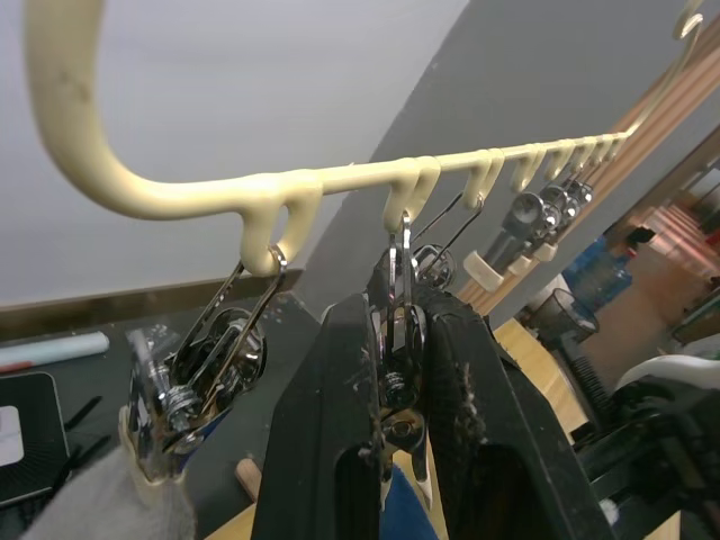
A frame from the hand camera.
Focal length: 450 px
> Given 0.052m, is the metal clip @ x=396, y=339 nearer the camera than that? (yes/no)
no
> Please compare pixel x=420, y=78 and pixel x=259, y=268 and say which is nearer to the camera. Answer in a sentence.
That would be pixel x=259, y=268.
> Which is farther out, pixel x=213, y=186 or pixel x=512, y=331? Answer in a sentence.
Pixel x=512, y=331 lies farther out.
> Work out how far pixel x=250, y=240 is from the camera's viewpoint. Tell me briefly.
Somewhere near 0.089m.
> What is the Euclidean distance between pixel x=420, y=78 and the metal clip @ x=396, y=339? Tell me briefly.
Somewhere around 1.067m.
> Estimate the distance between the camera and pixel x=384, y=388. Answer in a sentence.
It's roughly 0.088m from the lens.
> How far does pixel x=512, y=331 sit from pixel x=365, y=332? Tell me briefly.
Roughly 0.530m in a straight line.
